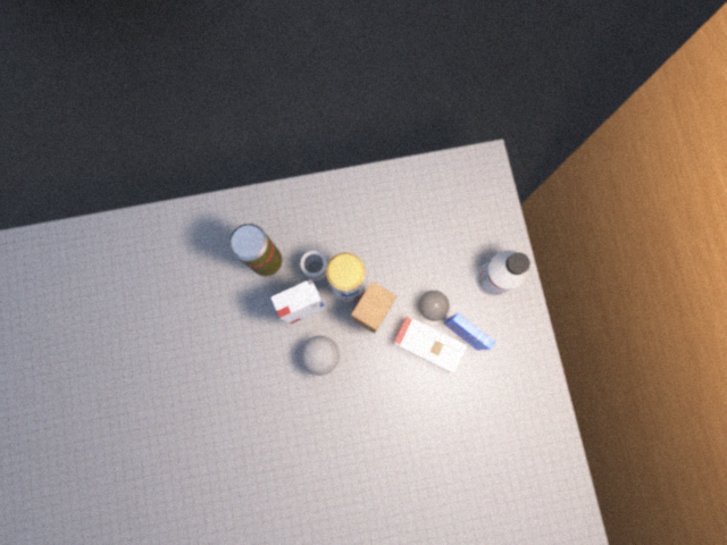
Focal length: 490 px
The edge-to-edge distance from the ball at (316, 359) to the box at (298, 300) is 35 millimeters.
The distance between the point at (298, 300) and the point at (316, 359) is 101 millimeters.
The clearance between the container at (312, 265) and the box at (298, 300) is 15 millimeters.
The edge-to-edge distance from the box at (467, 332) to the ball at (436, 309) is 6 millimeters.
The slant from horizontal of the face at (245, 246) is 0°.
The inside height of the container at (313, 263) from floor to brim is 49 millimeters.
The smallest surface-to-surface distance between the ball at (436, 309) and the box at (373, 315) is 39 millimeters.
